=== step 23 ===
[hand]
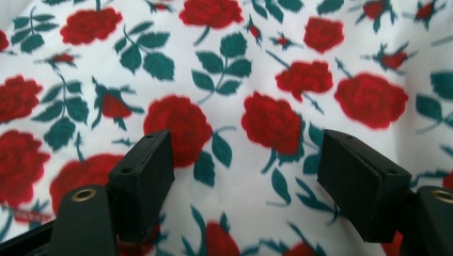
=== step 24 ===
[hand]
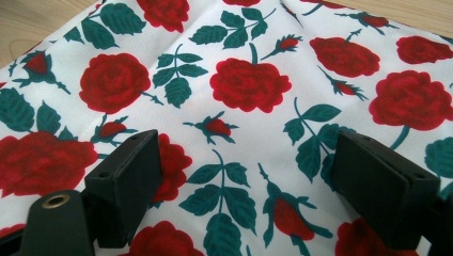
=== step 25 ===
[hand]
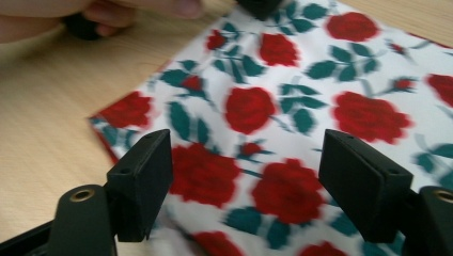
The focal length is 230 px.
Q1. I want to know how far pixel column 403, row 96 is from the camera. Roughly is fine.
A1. Around 133 millimeters.

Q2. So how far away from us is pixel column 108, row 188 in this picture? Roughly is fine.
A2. Somewhere near 64 millimeters.

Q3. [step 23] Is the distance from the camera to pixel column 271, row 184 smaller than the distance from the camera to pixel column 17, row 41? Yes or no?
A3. Yes.

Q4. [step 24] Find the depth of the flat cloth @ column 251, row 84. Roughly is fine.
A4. About 118 millimeters from the camera.

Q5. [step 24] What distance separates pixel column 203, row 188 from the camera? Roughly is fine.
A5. Somewhere near 94 millimeters.

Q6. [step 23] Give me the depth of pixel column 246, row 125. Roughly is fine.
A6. It's about 117 millimeters away.

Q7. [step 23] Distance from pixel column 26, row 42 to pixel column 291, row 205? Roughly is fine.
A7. About 178 millimeters, straight-line.

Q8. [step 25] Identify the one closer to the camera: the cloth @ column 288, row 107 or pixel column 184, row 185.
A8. The closer one is pixel column 184, row 185.

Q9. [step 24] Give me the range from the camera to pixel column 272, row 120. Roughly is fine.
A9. 106 millimeters or so.

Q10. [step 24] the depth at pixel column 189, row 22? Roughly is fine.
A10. 144 millimeters.

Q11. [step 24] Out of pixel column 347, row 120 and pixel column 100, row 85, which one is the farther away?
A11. Pixel column 100, row 85 lies farther out.

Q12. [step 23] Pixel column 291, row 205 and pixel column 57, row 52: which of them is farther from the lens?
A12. Pixel column 57, row 52 lies farther out.

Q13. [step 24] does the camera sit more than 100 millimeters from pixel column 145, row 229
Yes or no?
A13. No.

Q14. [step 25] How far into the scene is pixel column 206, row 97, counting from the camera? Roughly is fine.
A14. Depth: 139 millimeters.

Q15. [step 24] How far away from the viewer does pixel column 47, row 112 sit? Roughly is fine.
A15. That's 111 millimeters.

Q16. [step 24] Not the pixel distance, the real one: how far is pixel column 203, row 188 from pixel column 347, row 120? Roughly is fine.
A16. I'd say 66 millimeters.

